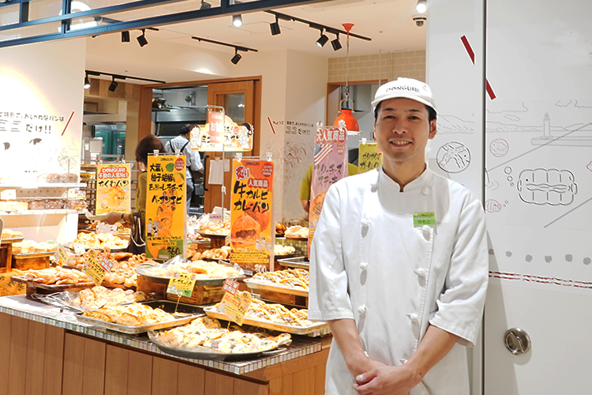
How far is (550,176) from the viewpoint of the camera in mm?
2061

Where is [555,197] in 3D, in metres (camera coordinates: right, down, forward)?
(0.93, 0.00, 2.05)

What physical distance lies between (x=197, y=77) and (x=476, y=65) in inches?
345

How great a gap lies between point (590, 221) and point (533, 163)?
281 millimetres

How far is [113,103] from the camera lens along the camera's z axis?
12.6 metres

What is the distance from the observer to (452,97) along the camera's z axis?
7.39ft

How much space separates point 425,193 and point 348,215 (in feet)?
0.93

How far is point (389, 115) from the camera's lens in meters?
1.98

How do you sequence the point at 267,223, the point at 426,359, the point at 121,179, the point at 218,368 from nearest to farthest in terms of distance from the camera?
1. the point at 426,359
2. the point at 218,368
3. the point at 267,223
4. the point at 121,179

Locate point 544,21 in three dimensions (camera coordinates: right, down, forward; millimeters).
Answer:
(897, -634, 2062)

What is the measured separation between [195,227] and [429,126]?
194 inches

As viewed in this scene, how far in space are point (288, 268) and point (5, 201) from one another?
4.02 metres

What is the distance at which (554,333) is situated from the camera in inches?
80.2

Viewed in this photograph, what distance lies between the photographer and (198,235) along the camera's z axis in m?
6.27

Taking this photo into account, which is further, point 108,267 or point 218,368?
point 108,267

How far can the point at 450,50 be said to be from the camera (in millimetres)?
2260

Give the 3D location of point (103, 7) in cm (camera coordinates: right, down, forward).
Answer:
(-132, -131, 393)

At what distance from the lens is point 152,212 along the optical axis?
12.6 feet

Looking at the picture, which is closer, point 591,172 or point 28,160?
point 591,172

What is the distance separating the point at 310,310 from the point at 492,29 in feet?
4.11

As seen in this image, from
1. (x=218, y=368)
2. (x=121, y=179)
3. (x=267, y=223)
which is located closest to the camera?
(x=218, y=368)

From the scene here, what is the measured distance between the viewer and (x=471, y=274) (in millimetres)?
1868

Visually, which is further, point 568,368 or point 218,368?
point 218,368
